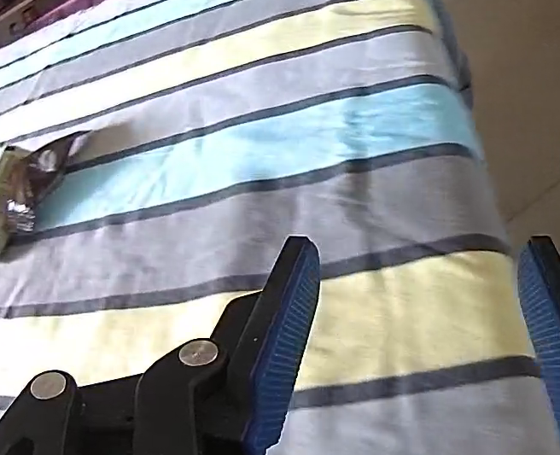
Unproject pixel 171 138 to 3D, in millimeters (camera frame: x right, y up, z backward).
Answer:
(-63, 48, -296)

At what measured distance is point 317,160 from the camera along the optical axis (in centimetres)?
24.1

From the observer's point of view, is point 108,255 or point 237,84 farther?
point 237,84

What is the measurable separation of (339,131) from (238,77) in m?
0.094

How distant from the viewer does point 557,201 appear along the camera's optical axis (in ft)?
2.411

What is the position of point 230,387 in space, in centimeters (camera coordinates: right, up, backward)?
(-0.9, -2.6, -8.4)

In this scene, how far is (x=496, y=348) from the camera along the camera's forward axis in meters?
0.159

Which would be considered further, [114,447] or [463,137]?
[463,137]

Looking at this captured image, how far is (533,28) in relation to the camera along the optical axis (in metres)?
0.984

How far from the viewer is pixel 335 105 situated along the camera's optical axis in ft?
0.852

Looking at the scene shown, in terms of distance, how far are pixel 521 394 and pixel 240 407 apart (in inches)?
4.21

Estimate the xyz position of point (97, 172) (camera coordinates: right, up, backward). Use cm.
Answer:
(-11.1, 2.8, -30.4)

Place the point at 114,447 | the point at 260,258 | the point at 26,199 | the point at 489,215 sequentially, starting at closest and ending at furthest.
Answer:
the point at 114,447 → the point at 489,215 → the point at 260,258 → the point at 26,199

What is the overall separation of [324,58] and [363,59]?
0.024m

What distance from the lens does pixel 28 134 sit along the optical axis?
14.72 inches

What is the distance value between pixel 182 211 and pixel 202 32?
0.175 metres

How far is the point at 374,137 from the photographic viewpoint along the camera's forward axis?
0.235 meters

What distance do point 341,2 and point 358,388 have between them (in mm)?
255

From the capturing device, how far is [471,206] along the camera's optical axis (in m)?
0.197

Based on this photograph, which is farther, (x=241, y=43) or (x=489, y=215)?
(x=241, y=43)

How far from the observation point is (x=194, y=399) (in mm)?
79

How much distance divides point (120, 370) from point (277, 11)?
25.8cm

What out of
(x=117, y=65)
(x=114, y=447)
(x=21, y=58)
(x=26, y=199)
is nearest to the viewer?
(x=114, y=447)
